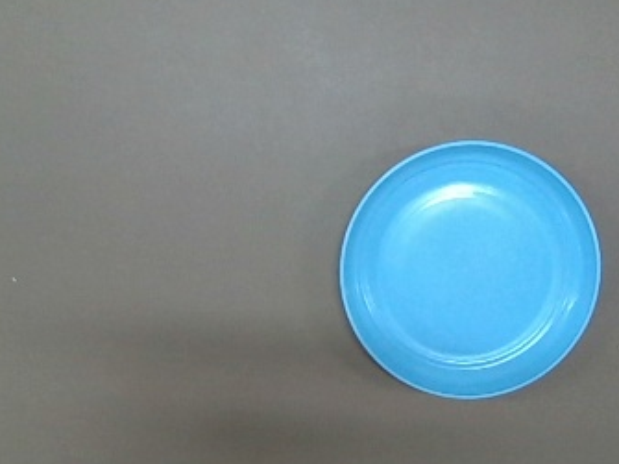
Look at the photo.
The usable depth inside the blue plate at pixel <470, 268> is 0.017 m.
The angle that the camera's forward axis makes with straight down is 4 degrees.
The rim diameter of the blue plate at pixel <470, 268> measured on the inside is 0.186 m.
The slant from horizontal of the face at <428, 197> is 7 degrees.
